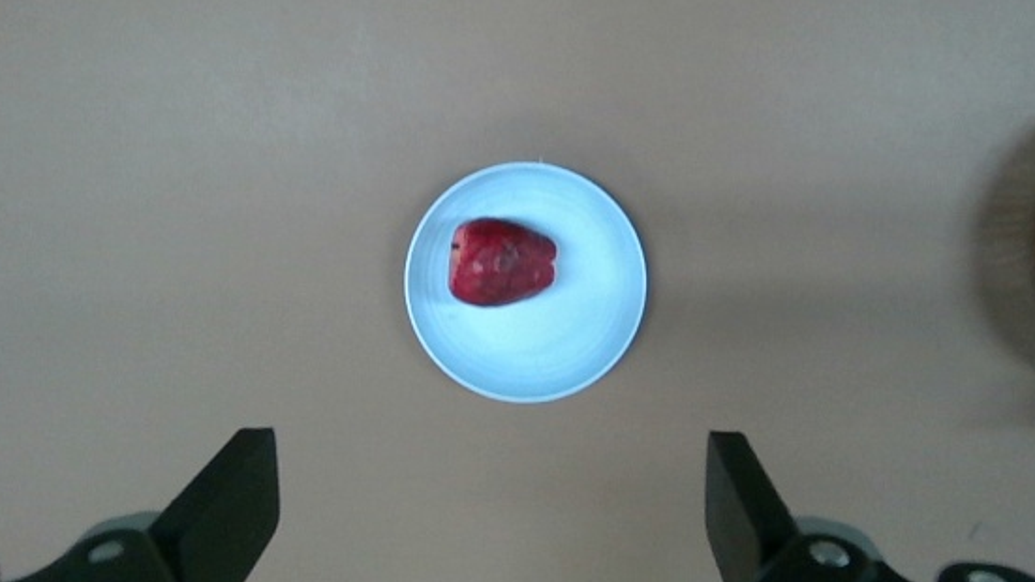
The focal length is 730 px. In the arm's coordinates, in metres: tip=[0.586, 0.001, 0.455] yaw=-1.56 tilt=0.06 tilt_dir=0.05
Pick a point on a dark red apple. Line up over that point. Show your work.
Dark red apple: pixel (500, 261)
Where the gripper would land: (526, 263)
Offset right in the image ≈ -0.020 m
Offset up in the image ≈ 0.002 m
Image right, in the arm's axes = (cos(yaw), sin(yaw)) = (cos(-1.56), sin(-1.56)) = (0.011, -1.000)
Image up, in the arm's axes = (-sin(yaw), cos(yaw)) = (1.000, 0.011)
Move = offset right * image right + offset up * image up = -0.020 * (0.011, -1.000) + 0.002 * (1.000, 0.011) = (0.002, 0.020) m
New position = tip + move = (0.586, 0.001) + (0.002, 0.020) = (0.588, 0.021) m
Distance to move = sqrt(0.002^2 + 0.020^2) = 0.02010 m
Already lined up (within 0.02 m)? 0.02010 >= 0.02, so no
